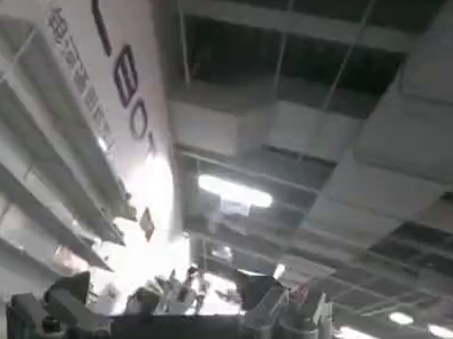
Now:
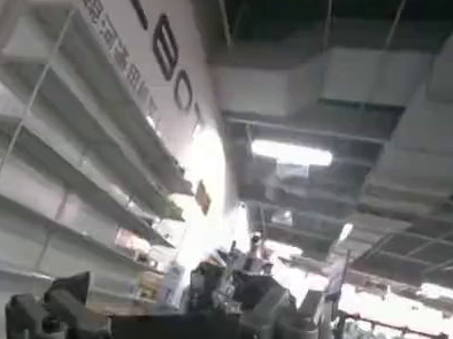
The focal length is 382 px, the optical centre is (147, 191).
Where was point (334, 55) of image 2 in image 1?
[279, 108]
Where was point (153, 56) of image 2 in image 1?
[113, 82]
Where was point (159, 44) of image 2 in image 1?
[120, 71]
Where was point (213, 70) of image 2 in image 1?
[170, 104]
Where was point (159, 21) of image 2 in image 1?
[122, 50]
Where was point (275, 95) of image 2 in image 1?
[224, 136]
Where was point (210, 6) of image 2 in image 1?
[174, 44]
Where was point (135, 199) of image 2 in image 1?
[77, 218]
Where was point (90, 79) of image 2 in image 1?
[46, 96]
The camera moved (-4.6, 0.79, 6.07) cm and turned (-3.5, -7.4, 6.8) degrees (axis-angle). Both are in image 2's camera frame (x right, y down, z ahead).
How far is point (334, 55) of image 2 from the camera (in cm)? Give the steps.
In image 1: (279, 108)
Lens distortion: small
Corrected for the turn = (279, 108) rotated by (3.5, 7.4, -6.8) degrees = (327, 59)
Shift in x = 327 - 334 = -7 px, too small to triangulate
Depth: about 386.2 cm
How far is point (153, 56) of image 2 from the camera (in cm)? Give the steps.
In image 1: (113, 82)
Lens distortion: small
Corrected for the turn = (113, 82) rotated by (3.5, 7.4, -6.8) degrees = (148, 59)
Shift in x = 148 - 153 = -5 px, too small to triangulate
Depth: about 325.3 cm
